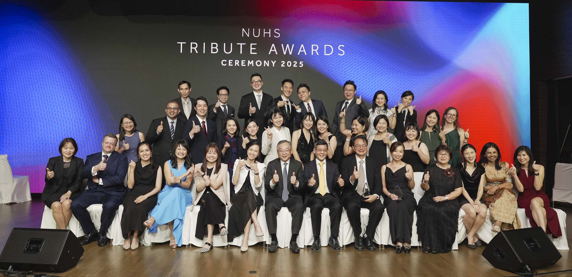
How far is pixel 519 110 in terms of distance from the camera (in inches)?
268

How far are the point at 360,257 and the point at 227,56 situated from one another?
4.05 metres

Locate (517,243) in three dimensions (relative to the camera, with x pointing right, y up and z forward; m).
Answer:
(1.95, -0.88, 3.44)

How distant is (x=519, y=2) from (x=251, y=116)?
499 cm

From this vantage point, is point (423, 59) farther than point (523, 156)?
Yes

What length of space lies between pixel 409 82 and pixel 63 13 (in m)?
5.82

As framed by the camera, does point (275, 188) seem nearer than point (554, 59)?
Yes

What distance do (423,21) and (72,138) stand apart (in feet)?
18.3

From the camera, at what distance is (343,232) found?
14.2 feet

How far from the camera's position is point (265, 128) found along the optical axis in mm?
5098

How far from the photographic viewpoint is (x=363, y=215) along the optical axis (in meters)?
4.38

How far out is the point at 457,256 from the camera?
160 inches

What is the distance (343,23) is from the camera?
22.2 ft

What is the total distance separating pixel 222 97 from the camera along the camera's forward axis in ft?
18.0

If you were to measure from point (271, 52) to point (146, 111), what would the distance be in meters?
2.26

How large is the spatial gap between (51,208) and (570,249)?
555 cm

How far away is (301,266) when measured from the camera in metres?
3.67

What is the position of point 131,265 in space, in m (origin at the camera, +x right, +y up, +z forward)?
(-1.38, -1.14, 3.63)

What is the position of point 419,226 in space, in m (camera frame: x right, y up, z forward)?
(1.40, -0.93, 4.27)

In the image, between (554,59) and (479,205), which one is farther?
(554,59)

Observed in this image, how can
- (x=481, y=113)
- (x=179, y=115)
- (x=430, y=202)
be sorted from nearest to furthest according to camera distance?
(x=430, y=202)
(x=179, y=115)
(x=481, y=113)

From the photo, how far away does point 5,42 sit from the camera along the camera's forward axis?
6762 millimetres

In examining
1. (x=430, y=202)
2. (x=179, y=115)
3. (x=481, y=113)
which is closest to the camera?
(x=430, y=202)
